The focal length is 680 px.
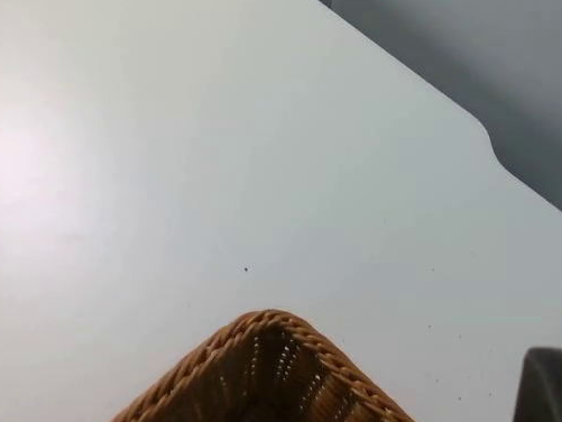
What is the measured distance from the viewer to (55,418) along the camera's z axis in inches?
17.35

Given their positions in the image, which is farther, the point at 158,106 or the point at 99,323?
the point at 158,106

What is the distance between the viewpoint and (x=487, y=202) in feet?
1.892

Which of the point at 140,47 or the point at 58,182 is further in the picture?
the point at 140,47

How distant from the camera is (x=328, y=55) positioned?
26.08 inches

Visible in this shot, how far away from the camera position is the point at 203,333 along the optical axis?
0.482m

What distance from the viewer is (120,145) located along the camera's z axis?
1.876 feet

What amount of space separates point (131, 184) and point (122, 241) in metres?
0.054

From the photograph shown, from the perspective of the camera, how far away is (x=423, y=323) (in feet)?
1.654

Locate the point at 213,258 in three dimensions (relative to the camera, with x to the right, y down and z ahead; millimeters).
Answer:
(-51, 36, 518)

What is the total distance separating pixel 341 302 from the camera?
1.667ft

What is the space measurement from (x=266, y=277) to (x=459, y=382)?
15.7 centimetres

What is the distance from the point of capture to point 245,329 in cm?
42.5

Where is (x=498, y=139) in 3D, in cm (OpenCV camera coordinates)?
(22.8, -7.5, 70.9)

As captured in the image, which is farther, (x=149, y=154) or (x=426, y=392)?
(x=149, y=154)

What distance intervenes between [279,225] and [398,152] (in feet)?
0.445

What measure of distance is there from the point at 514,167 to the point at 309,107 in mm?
242
